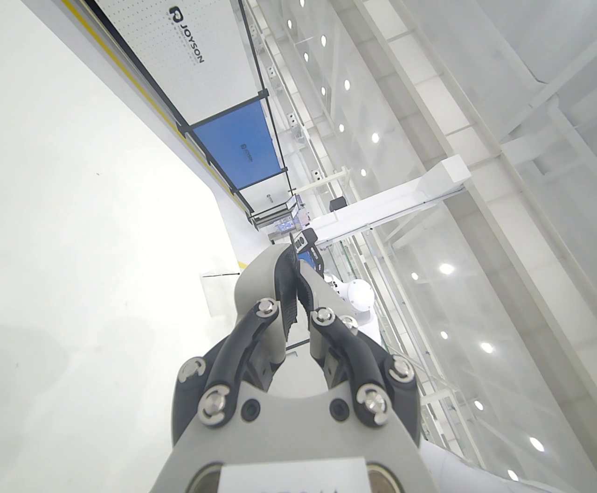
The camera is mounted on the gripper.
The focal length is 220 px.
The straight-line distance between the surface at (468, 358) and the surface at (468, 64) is 4.66 metres.
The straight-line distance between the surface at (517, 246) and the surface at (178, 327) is 3.58 metres.
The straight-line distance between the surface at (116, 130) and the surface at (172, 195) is 0.13 metres.
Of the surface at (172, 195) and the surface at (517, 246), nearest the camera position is the surface at (172, 195).
